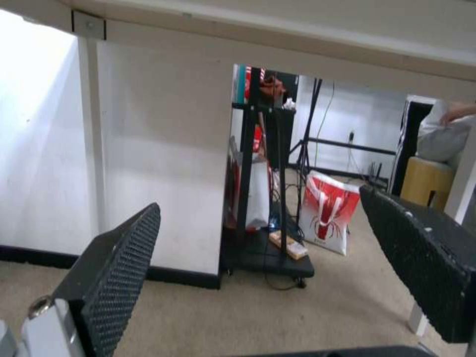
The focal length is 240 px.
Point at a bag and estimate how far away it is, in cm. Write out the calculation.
Location: (331, 200)
Edges: (302, 206), (350, 218)
Size in pixels = √((350 - 302)² + (218 - 206)²) = 49 px
True size ≈ 26.1 cm
Depth = focal length · true size / size in pixels = 240 · 26.1 / 49 = 127.8 cm
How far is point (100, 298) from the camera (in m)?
0.064
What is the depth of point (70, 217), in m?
0.910
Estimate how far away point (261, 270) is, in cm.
102.7
